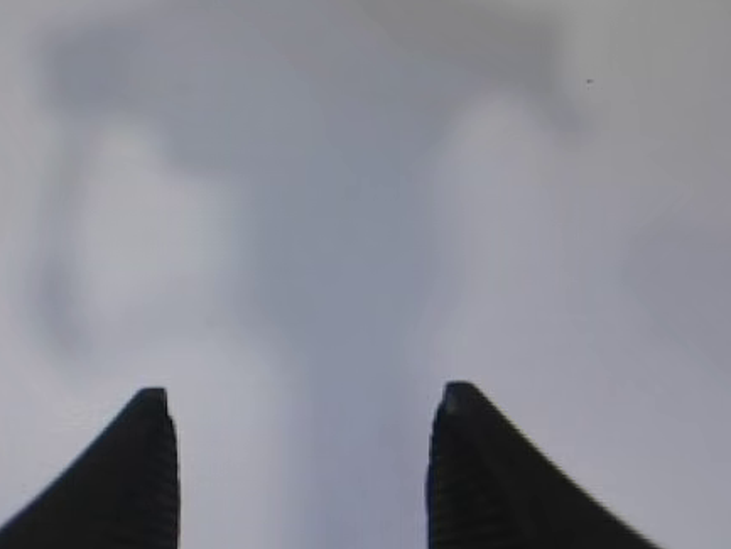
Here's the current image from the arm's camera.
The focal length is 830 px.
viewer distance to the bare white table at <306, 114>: 268 millimetres
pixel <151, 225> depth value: 263 millimetres
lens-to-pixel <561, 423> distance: 301 millimetres
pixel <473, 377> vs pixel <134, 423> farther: Pixel <473, 377>
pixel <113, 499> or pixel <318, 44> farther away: Pixel <318, 44>
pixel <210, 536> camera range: 283 millimetres
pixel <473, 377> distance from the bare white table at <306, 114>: 107 millimetres
